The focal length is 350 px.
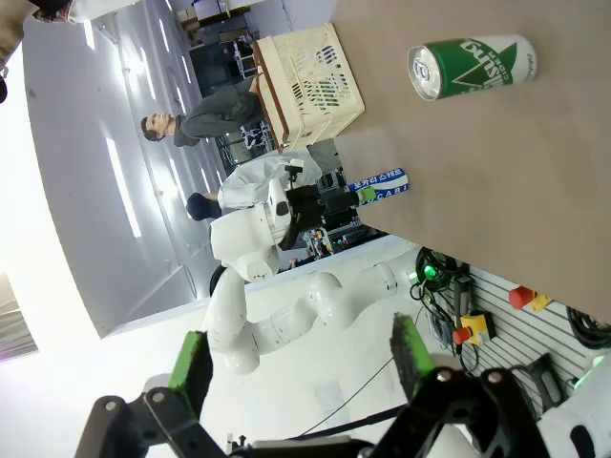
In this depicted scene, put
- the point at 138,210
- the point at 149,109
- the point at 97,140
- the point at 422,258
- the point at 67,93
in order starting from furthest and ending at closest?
the point at 149,109 → the point at 138,210 → the point at 97,140 → the point at 67,93 → the point at 422,258

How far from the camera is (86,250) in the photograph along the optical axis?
2.137 meters

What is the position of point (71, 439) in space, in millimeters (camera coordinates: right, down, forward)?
(-1910, 1650, 1947)

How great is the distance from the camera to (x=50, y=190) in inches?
72.52

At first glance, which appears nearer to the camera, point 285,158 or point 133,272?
point 285,158

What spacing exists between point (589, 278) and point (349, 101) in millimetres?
654

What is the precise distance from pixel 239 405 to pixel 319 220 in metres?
1.861

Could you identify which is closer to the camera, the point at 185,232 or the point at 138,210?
the point at 138,210

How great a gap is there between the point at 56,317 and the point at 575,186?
2.610 m

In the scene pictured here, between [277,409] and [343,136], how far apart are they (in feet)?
6.080

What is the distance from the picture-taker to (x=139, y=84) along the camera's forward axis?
4317mm

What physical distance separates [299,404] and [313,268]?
0.948 metres

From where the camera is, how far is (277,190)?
0.641 m

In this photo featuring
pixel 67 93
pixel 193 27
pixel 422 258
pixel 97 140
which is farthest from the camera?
pixel 193 27

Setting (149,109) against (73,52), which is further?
(149,109)

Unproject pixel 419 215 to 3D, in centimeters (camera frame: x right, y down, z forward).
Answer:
(24.3, -4.6, 69.9)

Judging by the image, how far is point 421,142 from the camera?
0.578m

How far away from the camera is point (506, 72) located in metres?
0.251

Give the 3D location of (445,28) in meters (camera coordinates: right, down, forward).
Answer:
(0.189, -0.282, 0.373)

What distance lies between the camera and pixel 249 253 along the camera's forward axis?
2.163 ft

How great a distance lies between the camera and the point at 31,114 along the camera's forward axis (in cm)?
172.5

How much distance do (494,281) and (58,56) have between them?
3.463 m

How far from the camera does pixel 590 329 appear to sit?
384 mm
